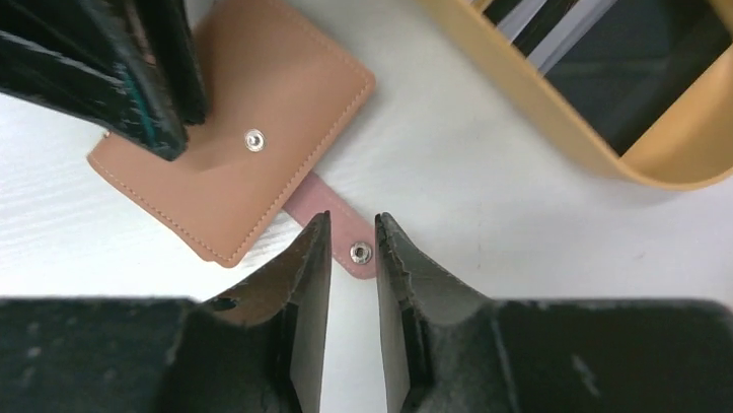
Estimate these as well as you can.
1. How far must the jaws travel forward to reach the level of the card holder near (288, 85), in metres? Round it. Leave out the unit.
0.06
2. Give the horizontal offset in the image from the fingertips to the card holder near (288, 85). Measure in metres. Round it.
0.03 left
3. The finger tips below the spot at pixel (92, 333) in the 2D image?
no
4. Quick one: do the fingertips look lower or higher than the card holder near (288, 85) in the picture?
lower
